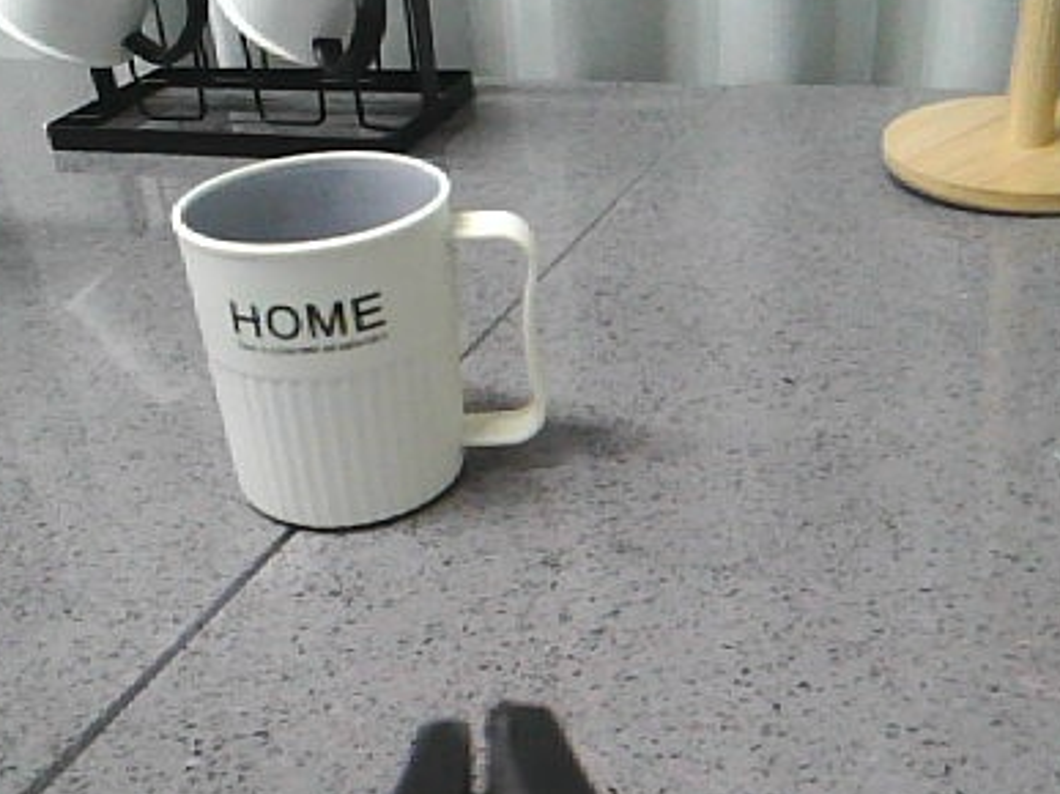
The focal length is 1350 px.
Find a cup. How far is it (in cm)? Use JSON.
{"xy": [316, 255], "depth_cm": 36.8}
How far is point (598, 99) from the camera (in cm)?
78.4
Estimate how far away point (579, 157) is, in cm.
70.3
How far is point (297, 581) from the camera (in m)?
0.399
